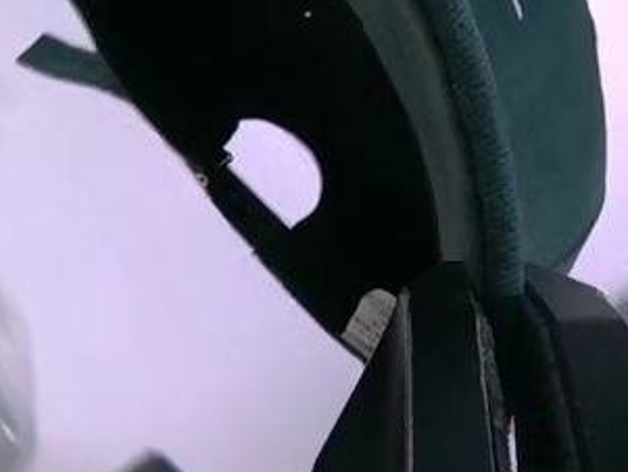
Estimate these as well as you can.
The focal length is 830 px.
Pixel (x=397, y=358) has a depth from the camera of 3.1 inches.
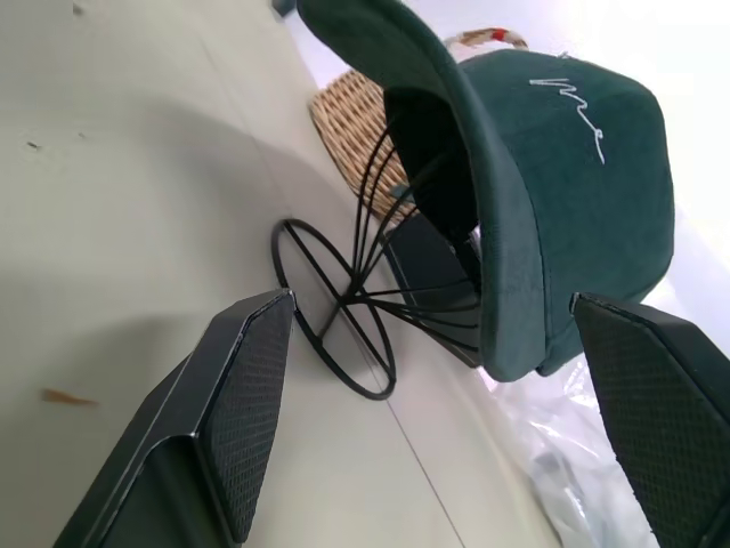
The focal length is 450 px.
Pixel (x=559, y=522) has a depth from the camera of 17.9 inches.
